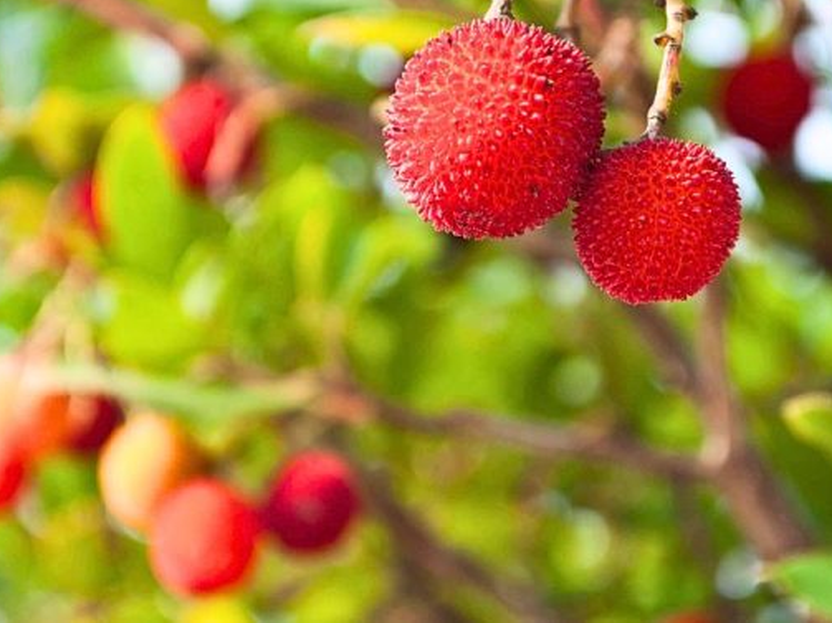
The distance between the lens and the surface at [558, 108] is 11.0 in.
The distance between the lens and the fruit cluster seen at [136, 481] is 16.8 in.
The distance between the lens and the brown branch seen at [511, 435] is 16.6 in.
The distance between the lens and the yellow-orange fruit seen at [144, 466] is 16.8 in.
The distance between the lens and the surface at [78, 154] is 19.0 in.
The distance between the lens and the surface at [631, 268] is 11.2 in.
